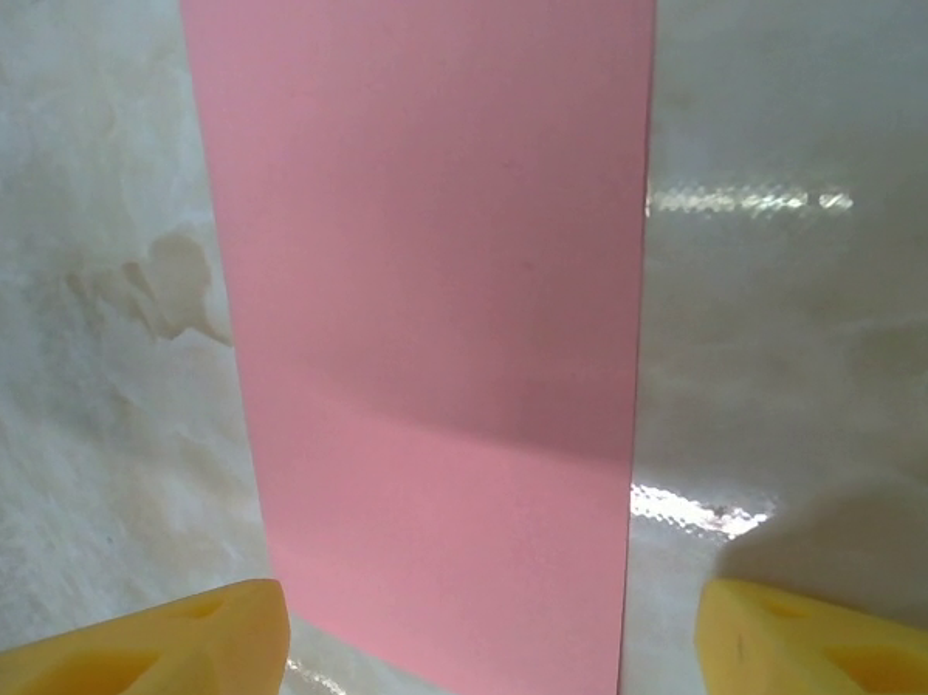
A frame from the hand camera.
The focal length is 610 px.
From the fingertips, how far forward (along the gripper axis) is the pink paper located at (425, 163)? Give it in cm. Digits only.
3.6
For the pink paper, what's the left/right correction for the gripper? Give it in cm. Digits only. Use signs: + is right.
-1.1
